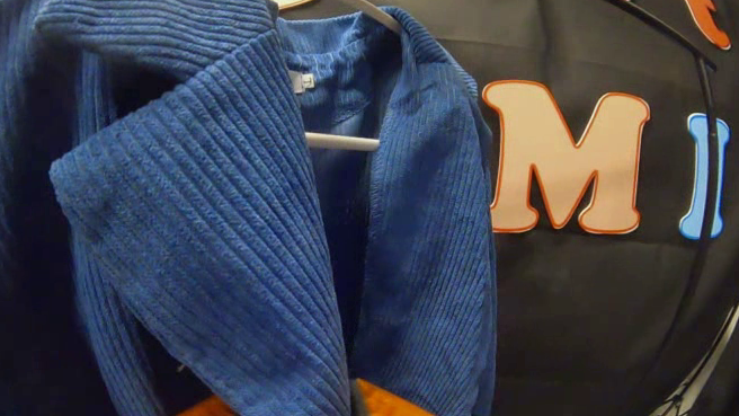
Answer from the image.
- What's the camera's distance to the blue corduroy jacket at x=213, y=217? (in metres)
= 0.073
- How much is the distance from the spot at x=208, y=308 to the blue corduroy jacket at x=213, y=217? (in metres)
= 0.025
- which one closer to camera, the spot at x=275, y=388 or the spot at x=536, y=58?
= spot at x=275, y=388
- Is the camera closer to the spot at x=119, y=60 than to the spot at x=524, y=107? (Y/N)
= Y
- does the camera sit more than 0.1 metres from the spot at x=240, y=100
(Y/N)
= N
